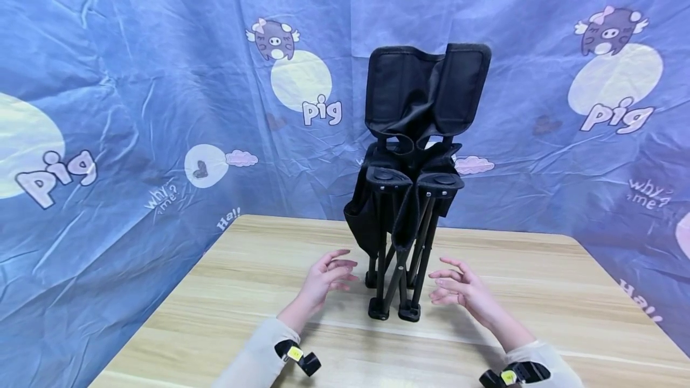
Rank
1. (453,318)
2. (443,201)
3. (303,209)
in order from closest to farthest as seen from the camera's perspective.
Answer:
1. (443,201)
2. (453,318)
3. (303,209)

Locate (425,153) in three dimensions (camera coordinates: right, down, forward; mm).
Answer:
(127, -67, 370)

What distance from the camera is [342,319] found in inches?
19.97

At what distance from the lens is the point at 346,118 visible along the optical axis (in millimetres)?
616

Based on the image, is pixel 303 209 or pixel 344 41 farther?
pixel 303 209

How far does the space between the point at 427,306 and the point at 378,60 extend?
1.695ft

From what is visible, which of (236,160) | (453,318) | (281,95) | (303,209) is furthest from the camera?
(303,209)

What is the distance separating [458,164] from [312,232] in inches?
17.66

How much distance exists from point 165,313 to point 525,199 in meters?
0.905

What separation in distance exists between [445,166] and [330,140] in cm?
35.8

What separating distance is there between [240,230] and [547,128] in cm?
82.8

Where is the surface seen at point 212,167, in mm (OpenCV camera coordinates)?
(-348, -81, 686)

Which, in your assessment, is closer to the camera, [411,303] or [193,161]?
[411,303]

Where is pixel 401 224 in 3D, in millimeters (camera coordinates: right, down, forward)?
(82, 45, 333)

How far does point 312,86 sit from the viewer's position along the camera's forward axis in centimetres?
57.2

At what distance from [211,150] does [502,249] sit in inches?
31.34

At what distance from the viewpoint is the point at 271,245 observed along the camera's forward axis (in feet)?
2.298

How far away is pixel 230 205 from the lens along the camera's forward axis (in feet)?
2.588

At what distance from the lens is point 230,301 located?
551 mm

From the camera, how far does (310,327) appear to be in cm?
49.7

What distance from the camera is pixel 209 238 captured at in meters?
0.735

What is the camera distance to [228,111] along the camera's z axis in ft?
2.008

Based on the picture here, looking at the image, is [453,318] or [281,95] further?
[281,95]
